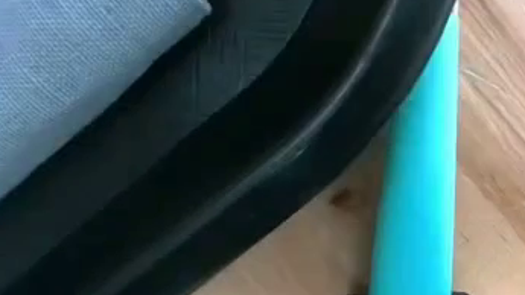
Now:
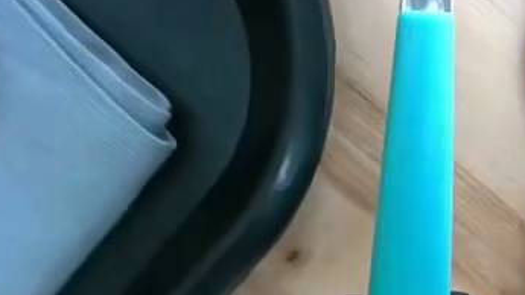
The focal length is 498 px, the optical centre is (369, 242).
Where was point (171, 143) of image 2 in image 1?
[205, 4]
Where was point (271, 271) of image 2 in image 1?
[310, 217]
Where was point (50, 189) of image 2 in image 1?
[12, 41]
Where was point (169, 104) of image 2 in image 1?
out of view
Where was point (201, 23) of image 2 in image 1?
out of view
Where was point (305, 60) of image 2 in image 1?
out of view
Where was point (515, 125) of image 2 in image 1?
out of view
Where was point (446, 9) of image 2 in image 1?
out of view
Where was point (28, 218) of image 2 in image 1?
out of view
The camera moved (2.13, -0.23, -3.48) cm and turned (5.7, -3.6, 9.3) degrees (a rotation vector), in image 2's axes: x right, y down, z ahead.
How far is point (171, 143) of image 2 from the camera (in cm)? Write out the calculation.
Match in image 1: (205, 4)
Lens distortion: small
With the camera's turn undone = (205, 4) rotated by (-5.7, 3.6, -9.3) degrees = (214, 91)
Parallax in y = 91 − 143 = -52 px
Pixels from centre = 91 − 242 = -151 px
Depth = (focal length × move down − pixels from centre × move ahead) ÷ parallax = (498 × (-0.23) − (-151) × (-3.48)) ÷ (-52) = (-114.54 − 525.48) ÷ (-52) = -640.02 ÷ (-52) = 12.3 cm
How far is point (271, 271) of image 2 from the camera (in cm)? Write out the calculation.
Match in image 1: (310, 217)
Lens distortion: small
With the camera's turn undone = (310, 217) rotated by (-5.7, 3.6, -9.3) degrees = (342, 274)
Parallax in x = 342 − 271 = 71 px
Pixels from centre = 342 − 369 = -27 px
Depth = (focal length × move right − pixels from centre × move ahead) ÷ parallax = (498 × 2.13 − (-27) × (-3.48)) ÷ 71 = (1060.74 − 93.96) ÷ 71 = 966.78 ÷ 71 = 13.6 cm
